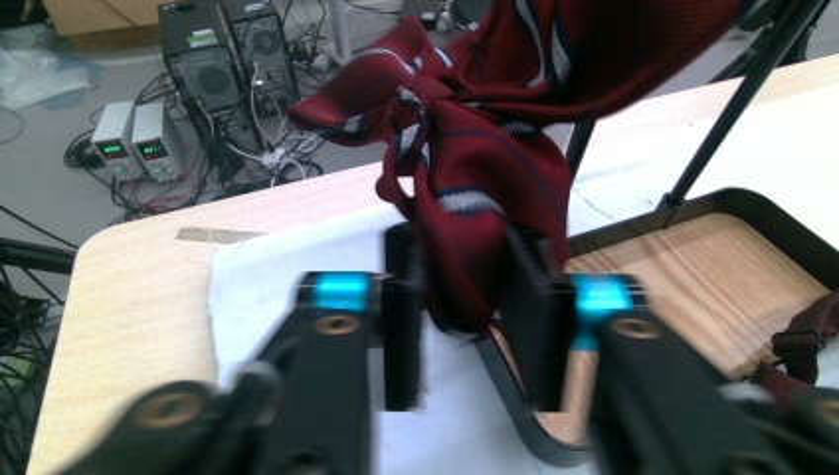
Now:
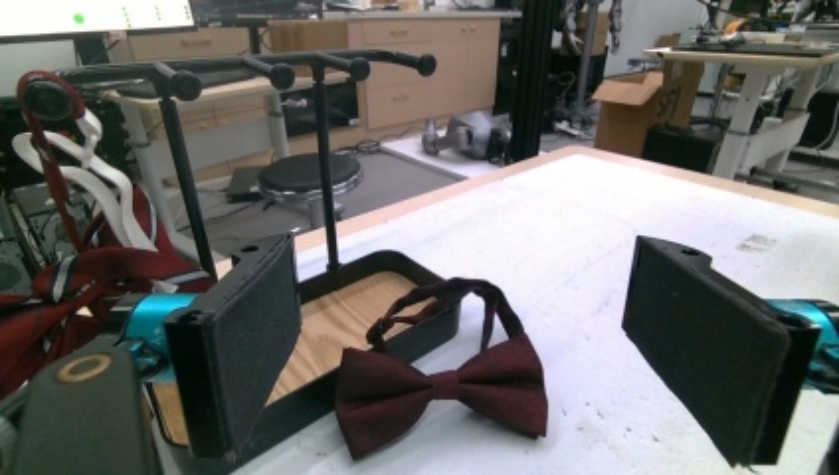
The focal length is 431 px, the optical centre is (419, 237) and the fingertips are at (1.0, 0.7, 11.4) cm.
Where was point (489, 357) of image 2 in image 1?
out of view
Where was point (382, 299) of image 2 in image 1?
[732, 260]
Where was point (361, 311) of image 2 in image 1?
[706, 272]
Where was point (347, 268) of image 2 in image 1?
[688, 206]
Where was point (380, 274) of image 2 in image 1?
[716, 216]
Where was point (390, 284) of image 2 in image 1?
[737, 235]
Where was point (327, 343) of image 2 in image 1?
[671, 311]
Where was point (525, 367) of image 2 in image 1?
out of view
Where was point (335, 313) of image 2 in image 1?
[670, 267]
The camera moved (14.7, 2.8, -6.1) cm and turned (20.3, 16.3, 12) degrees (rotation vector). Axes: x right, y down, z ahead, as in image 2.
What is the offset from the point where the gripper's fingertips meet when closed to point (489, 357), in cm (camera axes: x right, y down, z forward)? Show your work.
In image 1: out of view, so can't triangulate
Estimated depth ≈ 25.2 cm
Right of the camera = (x - centre x) × depth / focal length = (489 - 419) × 25.2 / 431 = 4.1 cm
Down from the camera = (y - centre y) × depth / focal length = (357 - 237) × 25.2 / 431 = 7.0 cm
From the fingertips = (right, down, depth) - fingertips = (4.1, 7.0, 25.2) - (1.0, 0.7, 11.4) = (3.1, 6.3, 13.8) cm
Between the fingers? no
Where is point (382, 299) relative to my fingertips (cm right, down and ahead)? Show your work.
In image 1: (732, 260)
Lens distortion: small
With the camera's turn undone = (732, 260) rotated by (-20.3, -16.3, -12) degrees = (598, 357)
Disparity in x = 598 - 382 = 216 px
Pixels from centre = 598 - 419 = 179 px
Depth = (focal length × move right - pixels from centre × move ahead) / disparity = (431 × 14.7 - 179 × (-6.1)) / 216 = (6335.7 - (-1091.9)) / 216 = 7427.6 / 216 = 34.4 cm
Right of the camera = (x - centre x) × depth / focal length = (382 - 419) × 34.4 / 431 = -3.0 cm
Down from the camera = (y - centre y) × depth / focal length = (299 - 237) × 34.4 / 431 = 4.9 cm
From the fingertips = (right, down, depth) - fingertips = (-3.0, 4.9, 34.4) - (1.0, 0.7, 11.4) = (-4.0, 4.2, 23.0) cm
Between the fingers? no
